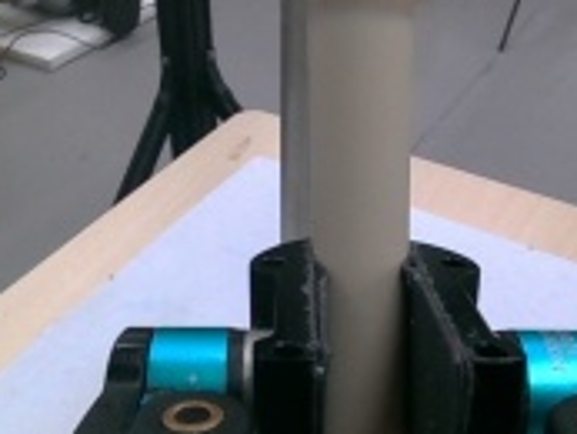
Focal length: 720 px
Distance from camera: which is greater, the point at [151, 258] or the point at [125, 105]? Answer: The point at [125, 105].
The point at [61, 385] is how far from the camera in inches? No need to be exact. Answer: About 18 inches.
depth check: the point at [48, 292] beyond the point at [491, 175]? (Y/N) Answer: N.
I'd like the distance from the camera to the point at [555, 352]. [inches] No need to be exact. Answer: About 3 inches.
What is the distance between the camera and the point at [528, 265] in inches? No need to be exact. Answer: About 22 inches.
How far is the point at [528, 265] from the point at [125, 105] in inches? No need to be exact. Answer: About 64 inches.
